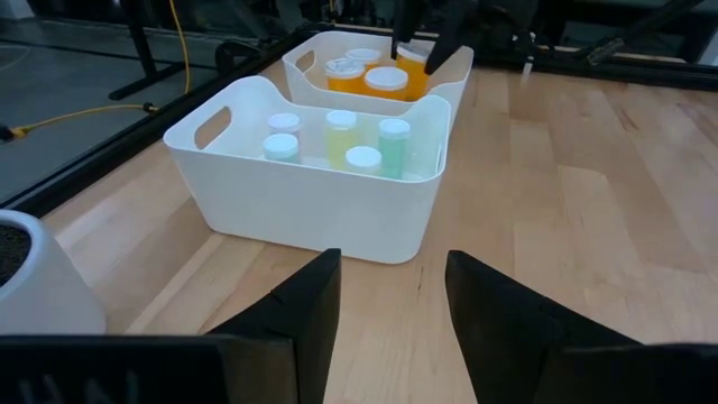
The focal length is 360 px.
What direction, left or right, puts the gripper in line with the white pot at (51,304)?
left

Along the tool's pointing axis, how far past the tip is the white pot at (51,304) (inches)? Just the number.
2.0

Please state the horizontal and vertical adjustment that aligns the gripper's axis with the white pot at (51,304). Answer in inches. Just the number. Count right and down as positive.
-6.3, 1.9

